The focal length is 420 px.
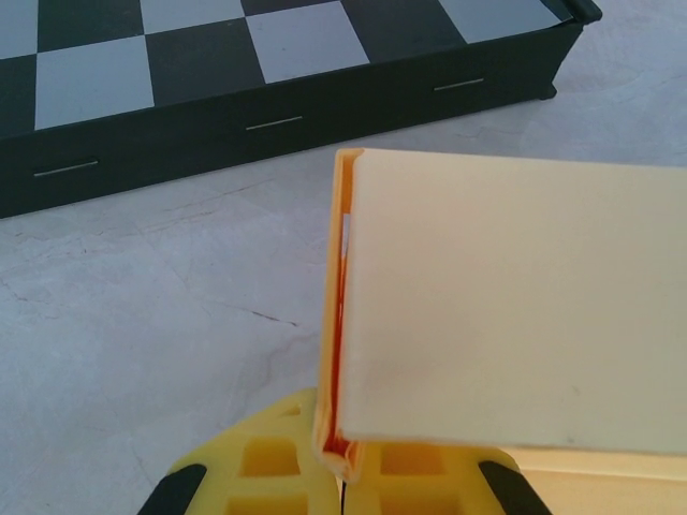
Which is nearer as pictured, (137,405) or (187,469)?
(187,469)

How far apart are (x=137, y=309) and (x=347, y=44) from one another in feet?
0.42

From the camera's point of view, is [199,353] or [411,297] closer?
[411,297]

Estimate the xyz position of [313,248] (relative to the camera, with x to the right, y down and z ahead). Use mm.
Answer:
(-9, -4, 167)

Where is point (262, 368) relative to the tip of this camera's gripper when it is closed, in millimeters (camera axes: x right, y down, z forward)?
(-27, 3, 53)

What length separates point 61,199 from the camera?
0.557 ft

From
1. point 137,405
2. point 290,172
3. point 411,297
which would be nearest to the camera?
point 411,297

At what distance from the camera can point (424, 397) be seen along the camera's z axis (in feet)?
0.15

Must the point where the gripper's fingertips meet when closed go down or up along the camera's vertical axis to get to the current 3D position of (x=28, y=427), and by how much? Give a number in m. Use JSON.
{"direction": "down", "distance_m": 0.020}

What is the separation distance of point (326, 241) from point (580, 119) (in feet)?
0.45

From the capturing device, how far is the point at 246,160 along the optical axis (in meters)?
0.18

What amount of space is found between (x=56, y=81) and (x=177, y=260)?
77 mm

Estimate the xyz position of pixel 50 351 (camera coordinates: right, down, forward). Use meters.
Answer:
(-0.101, 0.033, 0.147)

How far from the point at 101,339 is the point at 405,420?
140mm

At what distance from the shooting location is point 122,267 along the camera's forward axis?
0.16 meters

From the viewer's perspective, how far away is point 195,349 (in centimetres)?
14.8

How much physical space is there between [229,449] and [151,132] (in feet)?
0.42

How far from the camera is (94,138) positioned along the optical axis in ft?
0.49

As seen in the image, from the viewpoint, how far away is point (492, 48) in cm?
16.5

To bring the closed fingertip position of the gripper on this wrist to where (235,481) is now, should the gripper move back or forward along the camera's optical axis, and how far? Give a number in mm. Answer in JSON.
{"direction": "back", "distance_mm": 35}

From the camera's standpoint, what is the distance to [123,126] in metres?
0.15

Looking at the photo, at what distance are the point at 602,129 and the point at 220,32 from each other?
176mm

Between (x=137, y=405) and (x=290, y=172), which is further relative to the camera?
(x=290, y=172)

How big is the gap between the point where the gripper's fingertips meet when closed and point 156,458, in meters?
0.08

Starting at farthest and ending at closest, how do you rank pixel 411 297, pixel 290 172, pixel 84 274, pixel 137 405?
pixel 290 172 → pixel 84 274 → pixel 137 405 → pixel 411 297

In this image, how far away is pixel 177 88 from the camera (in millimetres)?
150

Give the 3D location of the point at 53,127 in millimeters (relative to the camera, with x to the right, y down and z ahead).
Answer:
(-96, -45, 141)
